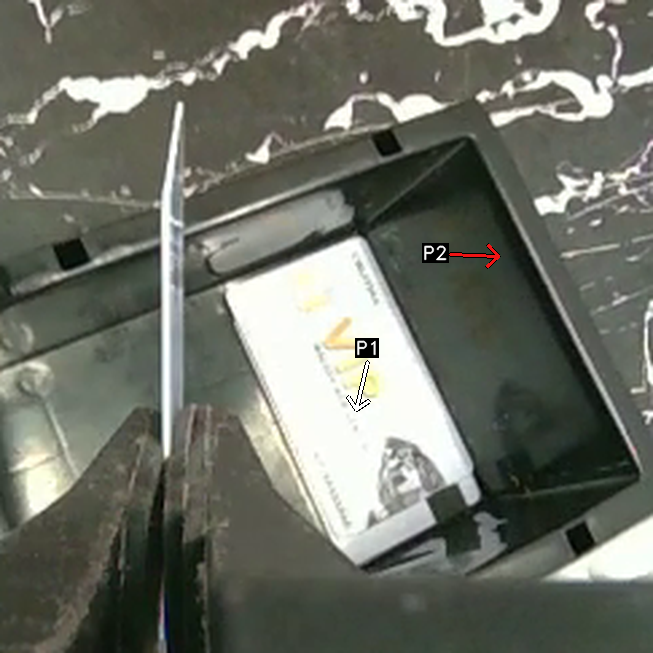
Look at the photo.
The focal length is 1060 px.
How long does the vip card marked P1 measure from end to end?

Around 0.093 metres.

